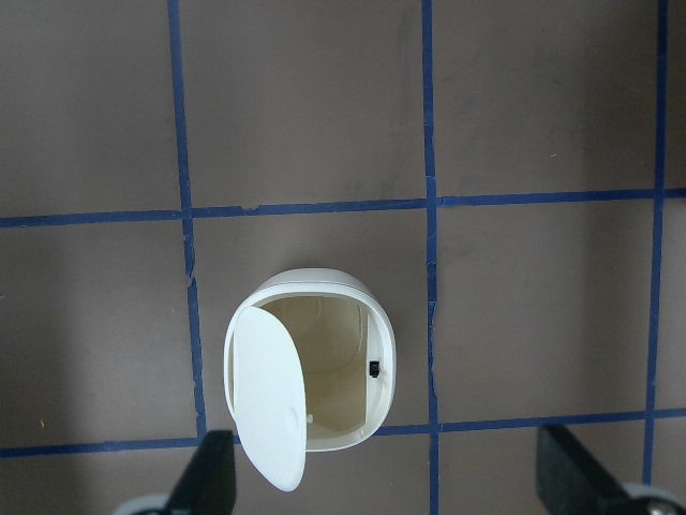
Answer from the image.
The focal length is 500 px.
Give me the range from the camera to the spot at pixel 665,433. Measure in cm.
Roughly 54.2 cm
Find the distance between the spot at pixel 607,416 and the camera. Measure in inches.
Roughly 21.2 in
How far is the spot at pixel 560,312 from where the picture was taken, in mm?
Roughly 520 mm
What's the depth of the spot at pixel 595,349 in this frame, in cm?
Roughly 52.7 cm
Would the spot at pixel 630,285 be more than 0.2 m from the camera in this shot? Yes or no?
Yes
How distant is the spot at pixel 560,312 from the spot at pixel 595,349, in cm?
Roughly 5.7 cm
